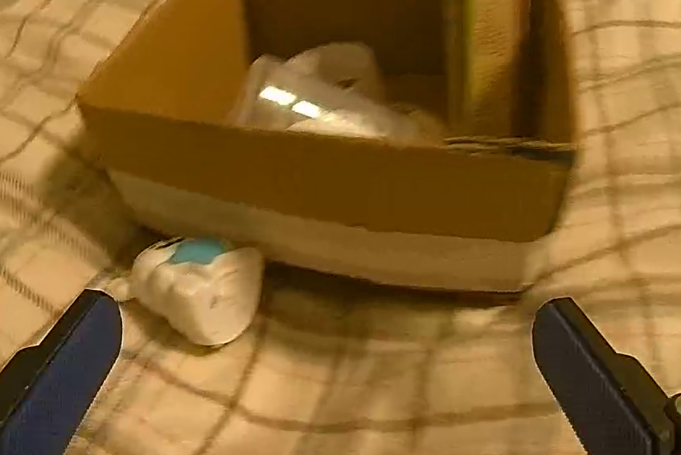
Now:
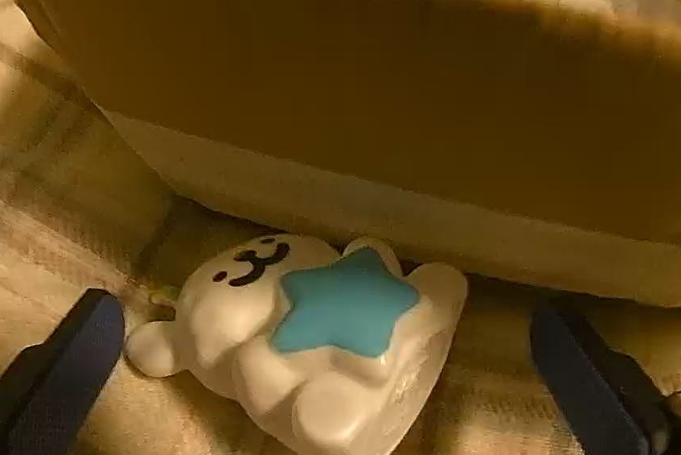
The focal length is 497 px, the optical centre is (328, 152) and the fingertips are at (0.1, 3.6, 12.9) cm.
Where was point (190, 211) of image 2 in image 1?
[145, 232]
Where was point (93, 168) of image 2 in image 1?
[100, 204]
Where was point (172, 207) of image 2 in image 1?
[137, 231]
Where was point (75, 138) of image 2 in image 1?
[92, 189]
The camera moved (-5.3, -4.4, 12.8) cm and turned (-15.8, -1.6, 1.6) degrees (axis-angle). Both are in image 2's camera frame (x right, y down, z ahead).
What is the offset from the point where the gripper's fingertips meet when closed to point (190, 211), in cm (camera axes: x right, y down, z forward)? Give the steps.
In image 1: (145, 232)
Lens distortion: small
Corrected for the turn = (145, 232) rotated by (15.8, 1.6, -1.6) degrees = (162, 99)
Disparity in y = 99 - 211 = -112 px
Pixels from centre = 99 - 152 = -53 px
Depth = (focal length × move down - pixels from centre × move ahead) / disparity = (497 × (-4.4) - (-53) × 12.8) / (-112) = (-2186.8 - (-678.4)) / (-112) = -1508.4 / (-112) = 13.5 cm
Right of the camera ≈ -3.9 cm
Down from the camera ≈ 1.6 cm
Offset = (right, down, depth) - fingertips = (-3.9, 1.6, 13.5) - (0.1, 3.6, 12.9) = (-4.0, -2.0, 0.6) cm
Is that point where the fingertips would close? maybe
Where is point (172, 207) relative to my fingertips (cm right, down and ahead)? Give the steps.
In image 1: (137, 231)
Lens distortion: small
Corrected for the turn = (137, 231) rotated by (15.8, 1.6, -1.6) degrees = (154, 98)
Disparity in y = 98 - 207 = -109 px
Pixels from centre = 98 - 152 = -54 px
Depth = (focal length × move down - pixels from centre × move ahead) / disparity = (497 × (-4.4) - (-54) × 12.8) / (-109) = (-2186.8 - (-691.2)) / (-109) = -1495.6 / (-109) = 13.7 cm
Right of the camera ≈ -4.5 cm
Down from the camera ≈ 1.6 cm
Offset = (right, down, depth) - fingertips = (-4.5, 1.6, 13.7) - (0.1, 3.6, 12.9) = (-4.6, -2.0, 0.8) cm
Is that point where the fingertips would close? maybe
